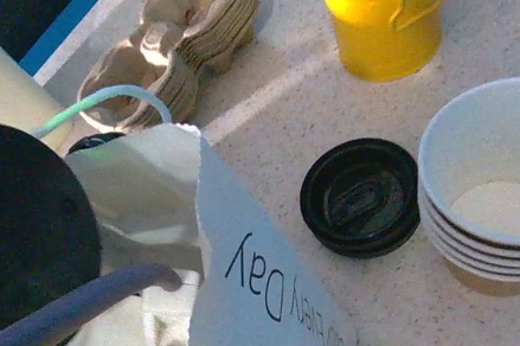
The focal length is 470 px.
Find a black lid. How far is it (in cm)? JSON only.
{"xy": [359, 197], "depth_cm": 35.9}
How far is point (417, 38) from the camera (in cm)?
38.2
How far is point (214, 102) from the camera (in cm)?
50.1
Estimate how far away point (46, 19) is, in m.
0.729
